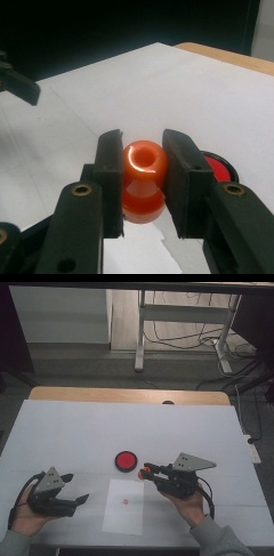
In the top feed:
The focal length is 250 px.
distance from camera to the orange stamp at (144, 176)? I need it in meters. 0.083 m
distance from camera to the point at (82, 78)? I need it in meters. 0.478 m
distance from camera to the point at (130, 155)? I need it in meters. 0.082 m
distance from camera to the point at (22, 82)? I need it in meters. 0.253 m
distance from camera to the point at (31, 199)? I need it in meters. 0.243 m
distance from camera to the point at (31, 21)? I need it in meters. 0.553 m
